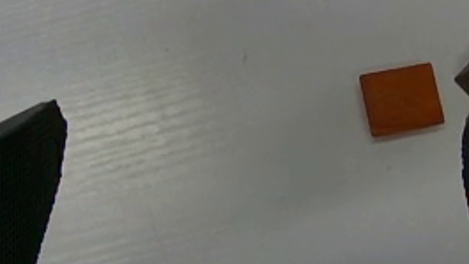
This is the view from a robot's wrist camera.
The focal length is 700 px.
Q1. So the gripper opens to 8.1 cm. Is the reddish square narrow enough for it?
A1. yes

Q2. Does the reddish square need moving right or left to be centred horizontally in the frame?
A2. left

